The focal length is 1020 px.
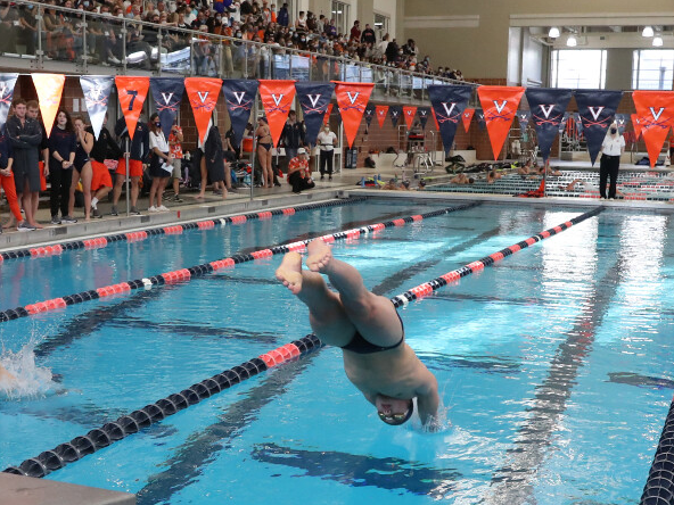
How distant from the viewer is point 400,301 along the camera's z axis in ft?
26.9

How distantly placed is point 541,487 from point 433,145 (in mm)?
30005

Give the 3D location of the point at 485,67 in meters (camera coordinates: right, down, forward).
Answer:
(5.06, -6.38, 36.22)

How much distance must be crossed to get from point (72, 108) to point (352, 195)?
5244 mm

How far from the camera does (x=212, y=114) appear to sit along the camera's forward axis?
14029 millimetres

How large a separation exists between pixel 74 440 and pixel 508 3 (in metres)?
33.2

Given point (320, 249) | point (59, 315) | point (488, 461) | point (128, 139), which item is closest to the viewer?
point (320, 249)

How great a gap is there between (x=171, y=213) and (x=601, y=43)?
32.3 meters

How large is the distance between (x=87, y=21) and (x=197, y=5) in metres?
6.30

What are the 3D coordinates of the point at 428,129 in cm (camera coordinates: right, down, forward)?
(284, -390, 3286)

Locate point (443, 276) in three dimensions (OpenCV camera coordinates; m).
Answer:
(0.95, 0.22, 9.37)

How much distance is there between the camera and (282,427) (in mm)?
5072

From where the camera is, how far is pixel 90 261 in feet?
33.1

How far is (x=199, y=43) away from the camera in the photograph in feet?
55.7

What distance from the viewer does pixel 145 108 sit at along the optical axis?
640 inches

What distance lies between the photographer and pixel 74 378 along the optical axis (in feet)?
19.0

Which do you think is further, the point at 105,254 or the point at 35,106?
the point at 35,106

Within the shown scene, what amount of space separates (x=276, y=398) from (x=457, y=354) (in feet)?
5.15

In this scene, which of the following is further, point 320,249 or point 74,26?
point 74,26

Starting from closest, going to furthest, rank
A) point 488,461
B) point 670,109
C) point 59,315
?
point 488,461 < point 59,315 < point 670,109

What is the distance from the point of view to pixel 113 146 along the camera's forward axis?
13.1 m

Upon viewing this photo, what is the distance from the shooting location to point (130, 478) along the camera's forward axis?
4252mm

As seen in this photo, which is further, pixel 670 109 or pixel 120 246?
pixel 670 109
